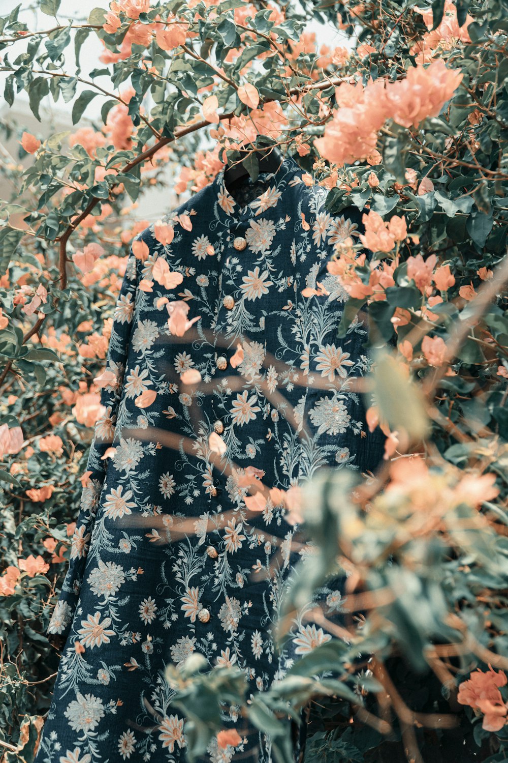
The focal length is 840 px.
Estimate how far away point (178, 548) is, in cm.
120.9
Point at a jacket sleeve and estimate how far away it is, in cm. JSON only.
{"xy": [98, 453], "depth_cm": 125.3}
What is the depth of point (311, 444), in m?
1.011
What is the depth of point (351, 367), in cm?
102.6
